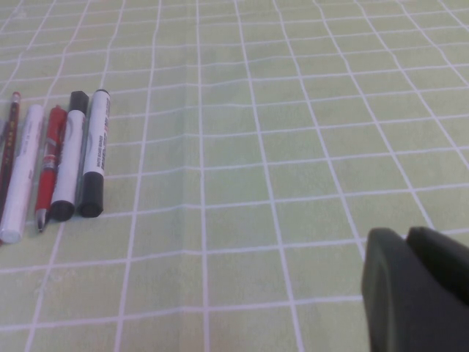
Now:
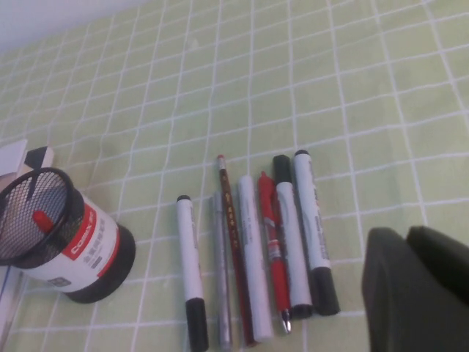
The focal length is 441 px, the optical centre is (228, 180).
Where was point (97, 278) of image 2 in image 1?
out of view
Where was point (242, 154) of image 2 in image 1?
[42, 95]
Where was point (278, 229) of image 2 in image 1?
[59, 148]
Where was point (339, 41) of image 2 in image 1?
[161, 28]
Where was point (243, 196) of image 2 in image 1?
[29, 119]
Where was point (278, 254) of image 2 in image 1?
[50, 166]
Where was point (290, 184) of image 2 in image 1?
[83, 114]
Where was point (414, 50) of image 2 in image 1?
[221, 40]
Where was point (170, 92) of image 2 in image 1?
out of view
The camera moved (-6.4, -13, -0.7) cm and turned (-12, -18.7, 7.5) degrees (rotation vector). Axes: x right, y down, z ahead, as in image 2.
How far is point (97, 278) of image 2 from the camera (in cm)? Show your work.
Same point in image 1: out of view, so can't triangulate
Estimated depth ≈ 38.5 cm
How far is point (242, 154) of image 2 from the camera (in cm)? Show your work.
Same point in image 1: (42, 95)
Lens distortion: small
Corrected for the turn = (42, 95) rotated by (12, 18.7, -7.5) degrees = (175, 21)
Disparity in y = 21 − 154 = -133 px
Pixels from centre = 21 − 180 = -159 px
Depth = (focal length × move down − pixels from centre × move ahead) ÷ disparity = (441 × (-13) − (-159) × (-0.7)) ÷ (-133) = (-5733 − 111.3) ÷ (-133) = -5844.3 ÷ (-133) = 43.9 cm
